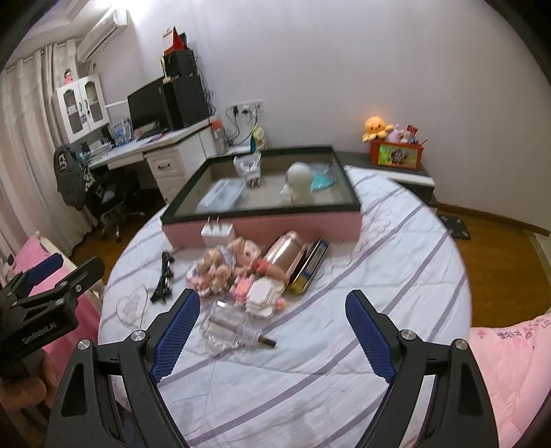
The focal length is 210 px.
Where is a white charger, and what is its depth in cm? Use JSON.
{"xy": [220, 234], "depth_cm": 25.2}
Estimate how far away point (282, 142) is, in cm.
141.5
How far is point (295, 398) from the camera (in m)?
0.14
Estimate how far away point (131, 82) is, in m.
1.28
